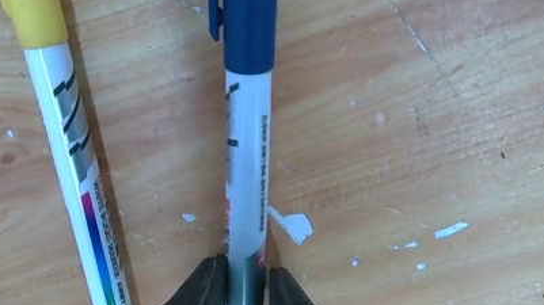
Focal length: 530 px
> Seen from the wrist camera, if the arm fetches the yellow-capped pen located at [56, 107] and brings it back to the gripper's starting point, is the trip out a move to the left?
A: yes B: no
A: yes
> If a cloth is pulled across the picture starting from the left edge, which gets covered first: the blue-capped pen located at [244, 79] or the yellow-capped pen located at [56, 107]?
A: the blue-capped pen B: the yellow-capped pen
B: the yellow-capped pen
